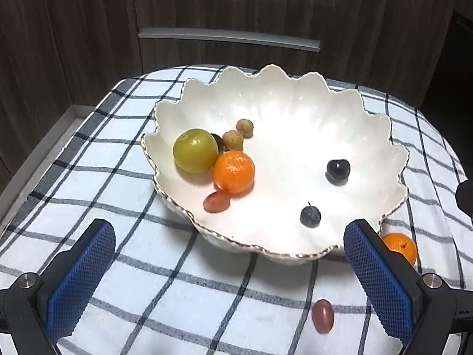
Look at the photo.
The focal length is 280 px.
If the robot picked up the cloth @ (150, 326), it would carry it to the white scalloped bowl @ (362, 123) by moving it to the right in the frame.
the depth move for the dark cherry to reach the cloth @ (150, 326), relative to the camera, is closer
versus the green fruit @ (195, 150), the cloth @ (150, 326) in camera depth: closer
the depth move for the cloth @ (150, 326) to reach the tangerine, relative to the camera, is farther
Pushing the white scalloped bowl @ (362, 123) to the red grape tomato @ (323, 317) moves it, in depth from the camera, closer
